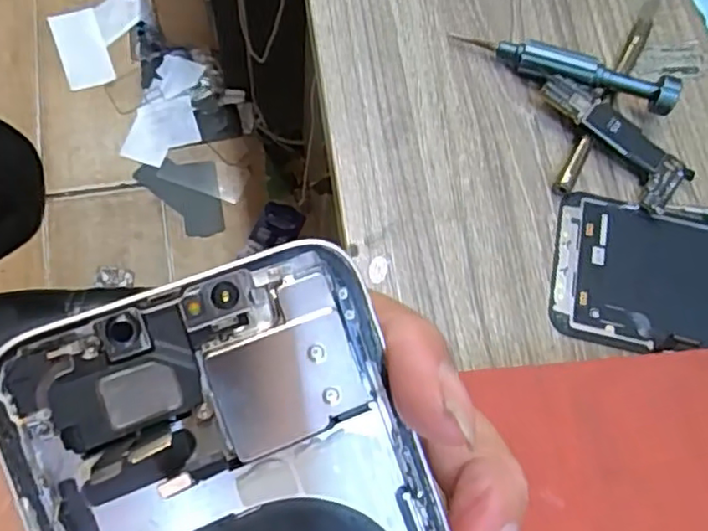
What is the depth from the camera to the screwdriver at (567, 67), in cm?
30.8
